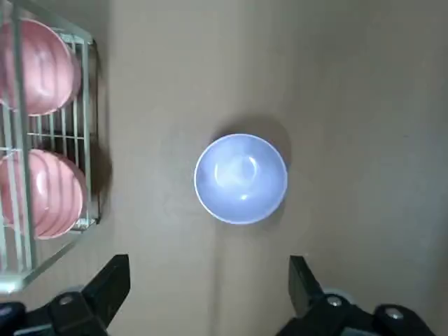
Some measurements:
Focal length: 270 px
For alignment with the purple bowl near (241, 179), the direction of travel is right.
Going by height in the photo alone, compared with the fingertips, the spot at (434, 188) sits higher.
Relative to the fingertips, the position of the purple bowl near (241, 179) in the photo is higher.
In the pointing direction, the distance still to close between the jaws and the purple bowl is 28.4 centimetres.
